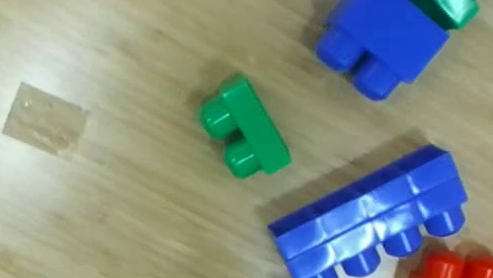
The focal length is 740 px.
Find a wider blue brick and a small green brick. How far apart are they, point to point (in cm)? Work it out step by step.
Wider blue brick: pixel (367, 218), depth ≈ 49.7 cm
Small green brick: pixel (237, 122), depth ≈ 47.4 cm
Offset across the image ≈ 10.8 cm
Depth offset = 49.7 - 47.4 = 2.3 cm
Straight-line distance = √(offset across the image² + depth offset²) = √(10.8² + 2.3²) = 11.0 cm
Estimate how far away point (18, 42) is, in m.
0.483
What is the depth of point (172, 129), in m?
0.505
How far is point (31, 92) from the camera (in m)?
0.493
